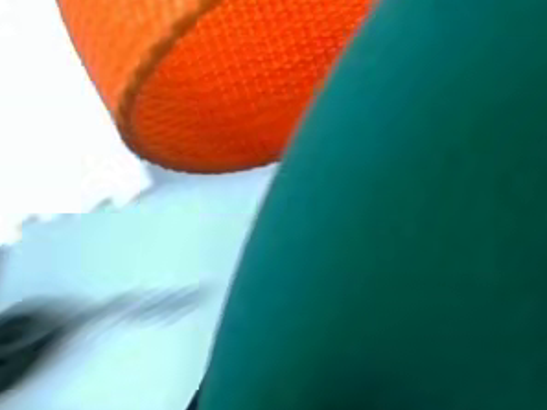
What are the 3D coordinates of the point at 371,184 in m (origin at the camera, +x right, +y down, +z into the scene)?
(0.007, -0.001, 0.054)

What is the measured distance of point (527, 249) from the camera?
0.051 metres

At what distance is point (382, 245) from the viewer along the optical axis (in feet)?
0.175

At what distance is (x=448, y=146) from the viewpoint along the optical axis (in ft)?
0.170

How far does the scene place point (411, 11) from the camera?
0.054 m

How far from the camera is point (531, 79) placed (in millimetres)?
50

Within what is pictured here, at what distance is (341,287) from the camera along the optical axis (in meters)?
0.055

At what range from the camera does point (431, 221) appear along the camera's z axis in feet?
0.172

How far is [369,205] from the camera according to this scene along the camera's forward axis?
0.176 feet

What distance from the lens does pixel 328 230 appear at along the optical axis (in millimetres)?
55
